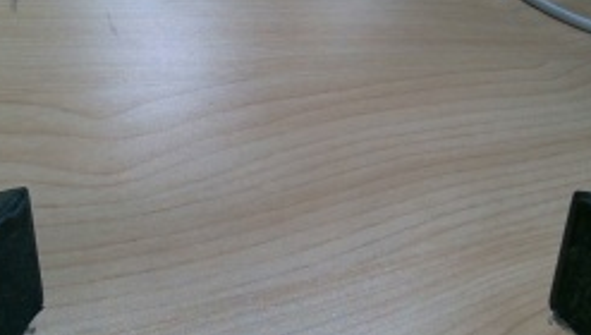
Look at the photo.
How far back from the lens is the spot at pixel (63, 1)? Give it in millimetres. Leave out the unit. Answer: 207
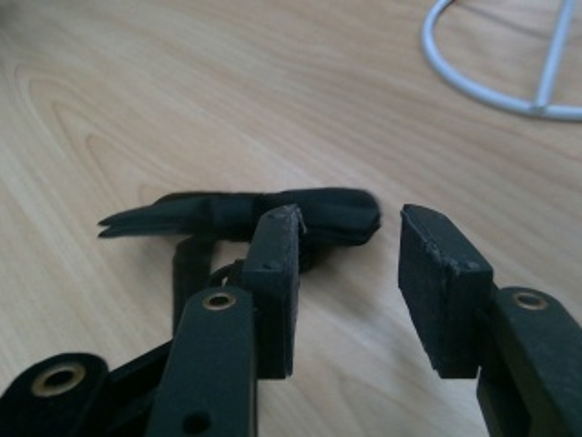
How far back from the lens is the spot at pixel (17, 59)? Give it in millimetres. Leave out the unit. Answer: 292
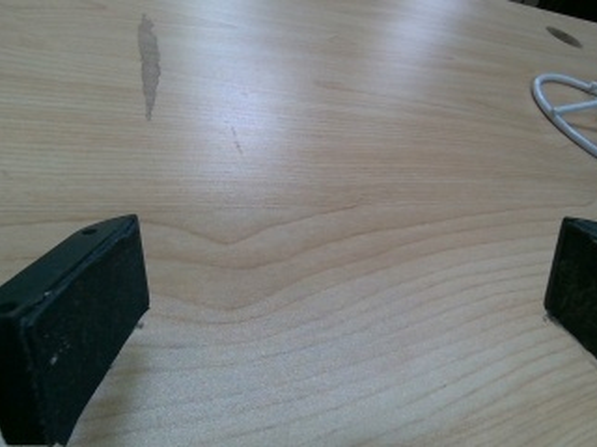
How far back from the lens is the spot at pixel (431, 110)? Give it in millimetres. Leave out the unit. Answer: 252
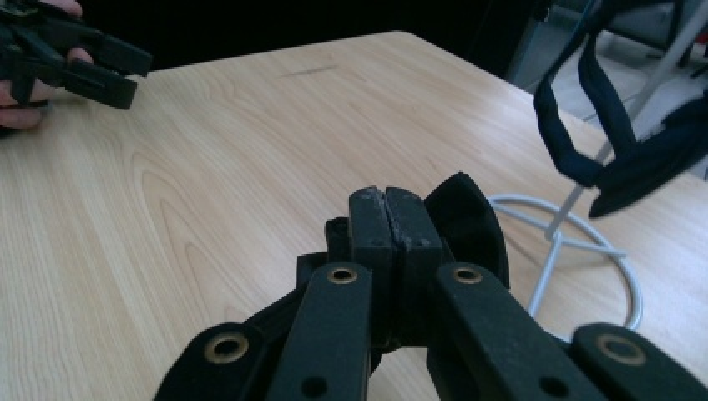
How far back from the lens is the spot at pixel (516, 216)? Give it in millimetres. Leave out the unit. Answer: 300
